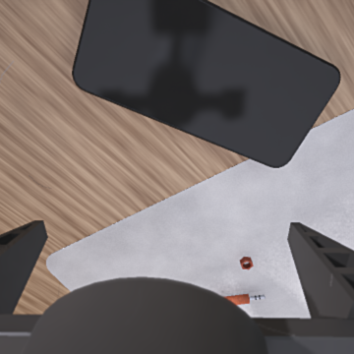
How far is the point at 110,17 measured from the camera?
6.28 inches

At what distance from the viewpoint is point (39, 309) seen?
28.0 centimetres

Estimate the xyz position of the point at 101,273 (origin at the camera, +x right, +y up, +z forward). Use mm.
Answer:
(-65, -83, 258)

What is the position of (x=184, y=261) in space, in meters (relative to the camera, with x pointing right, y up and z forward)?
(0.006, -0.071, 0.250)

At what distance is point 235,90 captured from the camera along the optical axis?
176 mm

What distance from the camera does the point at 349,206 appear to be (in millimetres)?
223

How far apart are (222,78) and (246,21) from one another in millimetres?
31

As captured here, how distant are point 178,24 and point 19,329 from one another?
0.501ft

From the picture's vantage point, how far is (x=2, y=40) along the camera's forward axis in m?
0.174

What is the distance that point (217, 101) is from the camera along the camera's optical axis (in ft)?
0.589

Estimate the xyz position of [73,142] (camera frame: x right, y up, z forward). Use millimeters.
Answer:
(-69, 23, 202)

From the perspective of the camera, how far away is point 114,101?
181 mm

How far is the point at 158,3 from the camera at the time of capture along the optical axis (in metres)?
0.156

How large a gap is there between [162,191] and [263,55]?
0.368 feet

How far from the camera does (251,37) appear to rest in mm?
163
